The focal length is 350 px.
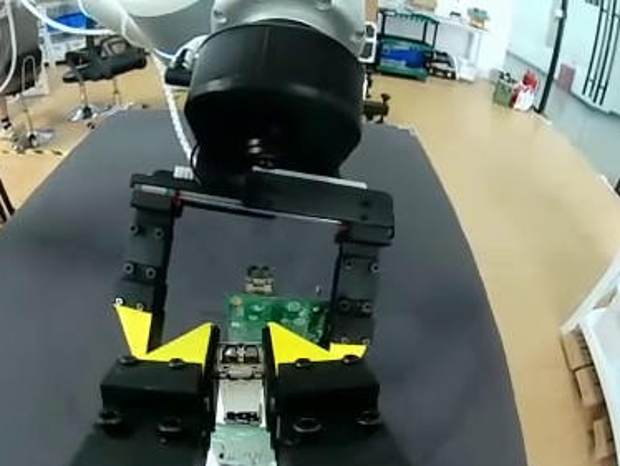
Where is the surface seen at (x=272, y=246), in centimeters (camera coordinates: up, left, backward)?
(-1.6, 4.5, -42.5)

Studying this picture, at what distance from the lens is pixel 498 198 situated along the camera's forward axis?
75.29 inches

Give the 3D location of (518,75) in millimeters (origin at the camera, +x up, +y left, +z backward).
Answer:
(1920, -2810, -3643)

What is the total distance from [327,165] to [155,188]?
85 mm

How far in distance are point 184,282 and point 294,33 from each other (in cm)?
32.1

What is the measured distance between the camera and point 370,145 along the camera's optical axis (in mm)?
641

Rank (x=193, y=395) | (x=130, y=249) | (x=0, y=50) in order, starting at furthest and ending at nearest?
1. (x=0, y=50)
2. (x=130, y=249)
3. (x=193, y=395)

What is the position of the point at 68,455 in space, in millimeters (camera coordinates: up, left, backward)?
(-200, 192, -201)

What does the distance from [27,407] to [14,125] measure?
3.001 metres

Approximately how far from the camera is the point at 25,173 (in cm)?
170.6

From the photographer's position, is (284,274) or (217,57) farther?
(284,274)

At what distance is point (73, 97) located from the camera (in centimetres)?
261.8

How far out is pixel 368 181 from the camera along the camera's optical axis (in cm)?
55.1

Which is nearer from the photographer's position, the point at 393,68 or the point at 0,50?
the point at 0,50

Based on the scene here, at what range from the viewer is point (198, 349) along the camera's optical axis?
0.097 meters

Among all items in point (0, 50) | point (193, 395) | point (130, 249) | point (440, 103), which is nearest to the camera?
point (193, 395)

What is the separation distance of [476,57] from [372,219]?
4.702m

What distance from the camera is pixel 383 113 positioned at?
7.600ft

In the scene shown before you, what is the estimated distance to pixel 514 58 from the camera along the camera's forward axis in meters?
3.612

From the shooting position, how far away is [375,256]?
0.579 feet

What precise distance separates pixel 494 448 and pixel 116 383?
1.110ft

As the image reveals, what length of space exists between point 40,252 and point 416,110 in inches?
114.64

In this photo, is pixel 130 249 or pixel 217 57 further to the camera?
pixel 130 249
